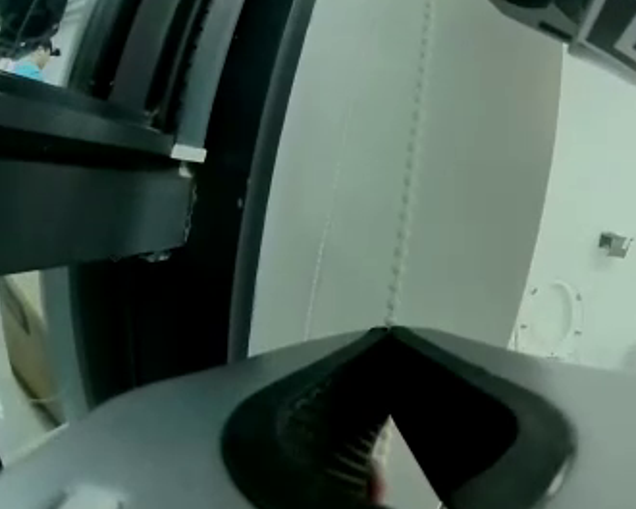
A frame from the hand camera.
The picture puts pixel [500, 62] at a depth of 0.161 m.
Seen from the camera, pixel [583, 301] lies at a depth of 1.415 m.
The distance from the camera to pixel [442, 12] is 0.167 m.
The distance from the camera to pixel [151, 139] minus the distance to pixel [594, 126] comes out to -1.018 m.
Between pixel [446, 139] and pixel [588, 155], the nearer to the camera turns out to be pixel [446, 139].
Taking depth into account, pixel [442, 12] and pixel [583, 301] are 2.087 m apart.
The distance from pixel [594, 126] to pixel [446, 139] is 2.058 m.
